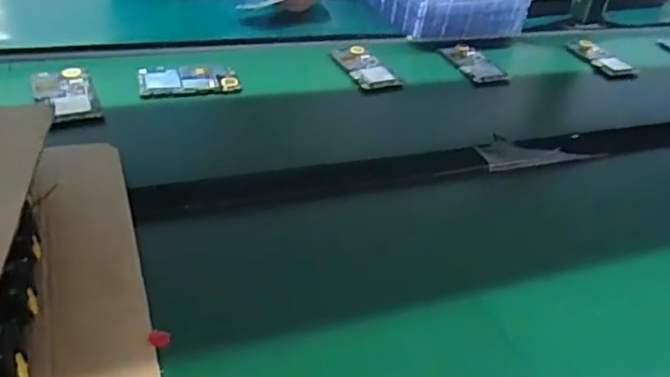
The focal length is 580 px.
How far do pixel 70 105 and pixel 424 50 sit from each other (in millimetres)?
521

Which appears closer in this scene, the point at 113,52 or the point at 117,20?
the point at 113,52

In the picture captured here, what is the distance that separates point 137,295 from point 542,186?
0.449m

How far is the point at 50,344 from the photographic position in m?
0.414

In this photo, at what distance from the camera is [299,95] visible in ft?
2.497

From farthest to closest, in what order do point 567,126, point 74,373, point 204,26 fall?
point 204,26 > point 567,126 > point 74,373

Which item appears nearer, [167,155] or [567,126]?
[167,155]

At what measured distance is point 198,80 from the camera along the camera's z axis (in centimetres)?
74.3

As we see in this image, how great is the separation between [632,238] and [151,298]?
1.601 ft

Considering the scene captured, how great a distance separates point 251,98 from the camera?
735 mm

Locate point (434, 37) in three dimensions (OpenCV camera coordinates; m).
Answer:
(0.157, -0.239, 0.926)

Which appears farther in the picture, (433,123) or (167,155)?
(433,123)

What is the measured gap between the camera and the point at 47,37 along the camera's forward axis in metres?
1.044

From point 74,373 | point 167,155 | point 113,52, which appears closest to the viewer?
point 74,373

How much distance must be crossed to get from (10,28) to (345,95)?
60.0 cm

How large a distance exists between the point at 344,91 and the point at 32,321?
0.493 metres

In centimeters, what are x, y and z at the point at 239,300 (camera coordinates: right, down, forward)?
(-7.9, 9.3, 48.5)

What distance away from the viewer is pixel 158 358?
0.423 meters

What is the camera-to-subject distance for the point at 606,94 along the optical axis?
0.960 m

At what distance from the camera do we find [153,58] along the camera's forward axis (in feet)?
2.592

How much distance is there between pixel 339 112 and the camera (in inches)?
31.30

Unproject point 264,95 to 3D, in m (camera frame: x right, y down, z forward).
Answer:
(-0.090, -0.118, 0.742)

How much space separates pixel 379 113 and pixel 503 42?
325mm
